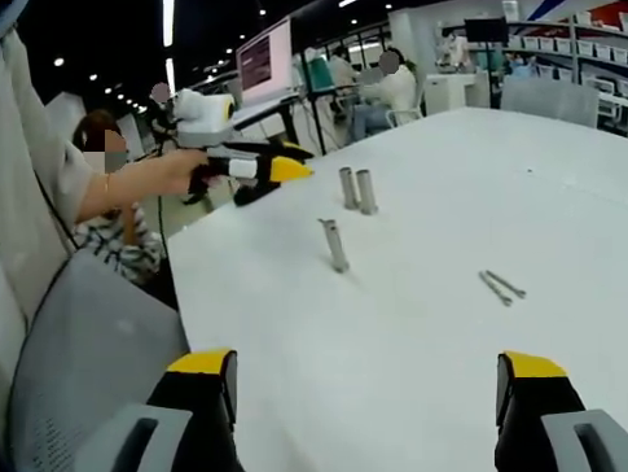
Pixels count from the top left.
For the log: distance between the surface at 330,442 and the surface at 215,135 in meters?

0.332 m

What's the distance from my viewpoint to the surface at 224,375 in meters?

0.088 m

At what distance from the camera does the surface at 215,135 appear in meters?

0.305 m

Give me the difference in range between the surface at 409,78 and the surface at 297,432, the first being farther. (Unit: meters)

1.911 m

